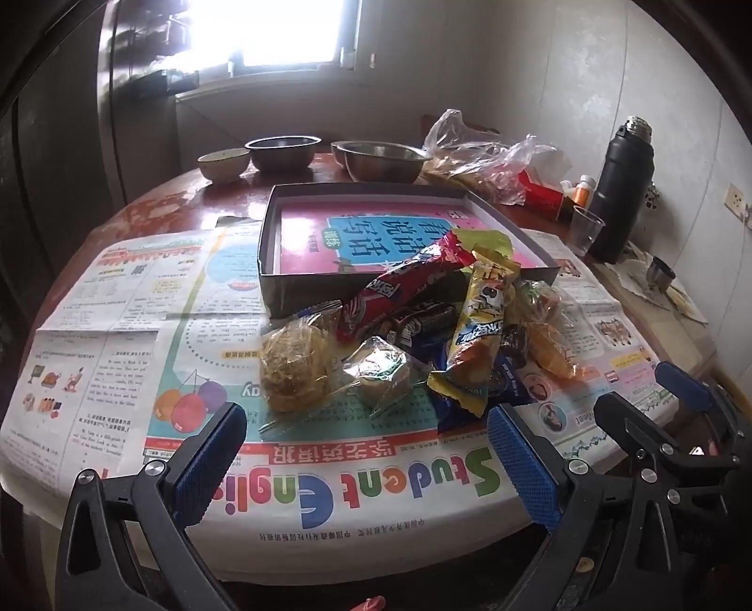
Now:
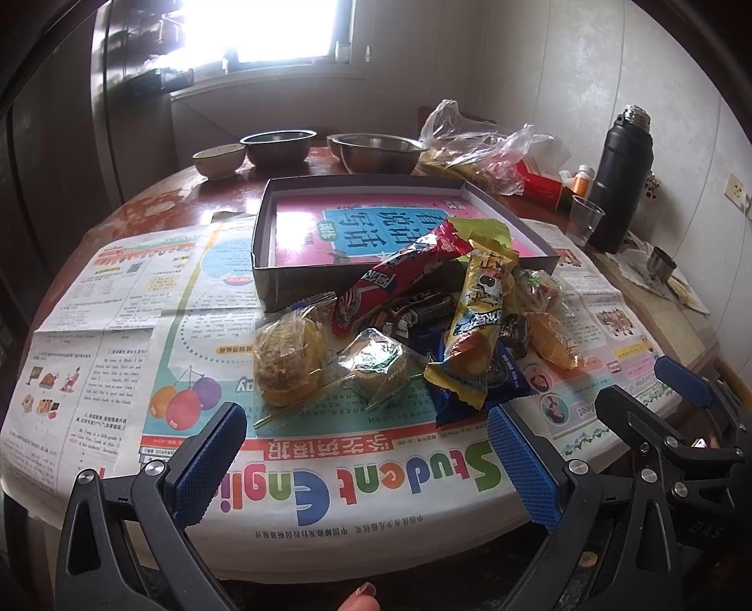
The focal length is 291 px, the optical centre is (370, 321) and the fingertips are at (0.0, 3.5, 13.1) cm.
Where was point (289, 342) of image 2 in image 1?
[296, 349]
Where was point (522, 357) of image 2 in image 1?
[522, 366]
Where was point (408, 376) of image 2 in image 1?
[411, 384]
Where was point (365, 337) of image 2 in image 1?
[369, 345]
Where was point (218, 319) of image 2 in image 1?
[223, 324]
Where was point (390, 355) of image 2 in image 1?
[394, 363]
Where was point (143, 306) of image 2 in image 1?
[148, 309]
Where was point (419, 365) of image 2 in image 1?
[421, 373]
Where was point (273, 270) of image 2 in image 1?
[279, 277]
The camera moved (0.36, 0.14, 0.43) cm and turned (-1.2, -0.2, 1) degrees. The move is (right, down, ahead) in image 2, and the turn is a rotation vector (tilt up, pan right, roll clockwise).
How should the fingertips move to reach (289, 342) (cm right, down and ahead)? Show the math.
Match in image 1: (296, 349)
Lens distortion: small
Without the rotation = (296, 349) rotated by (1.2, 0.2, -1) degrees = (298, 344)
Disparity in x = 298 - 289 = 9 px, too small to triangulate
Estimated depth: about 15.8 cm
Right of the camera = (x - centre x) * depth / focal length = (289 - 370) * 15.8 / 291 = -4.4 cm
Down from the camera = (y - centre y) * depth / focal length = (342 - 321) * 15.8 / 291 = 1.1 cm
Offset = (right, down, depth) - fingertips = (-4.4, 1.1, 15.8) - (0.0, 3.5, 13.1) = (-4.4, -2.4, 2.7) cm
If I closed now, would that point be between the fingertips? no
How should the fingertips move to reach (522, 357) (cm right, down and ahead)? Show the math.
Match in image 1: (522, 366)
Lens distortion: too large to triangulate
Estimated depth: about 19.6 cm
Right of the camera: about 11.4 cm
Down from the camera: about 2.7 cm
Offset = (right, down, depth) - fingertips = (11.4, 2.7, 19.6) - (0.0, 3.5, 13.1) = (11.4, -0.8, 6.5) cm
If I closed now, would that point be between the fingertips? no
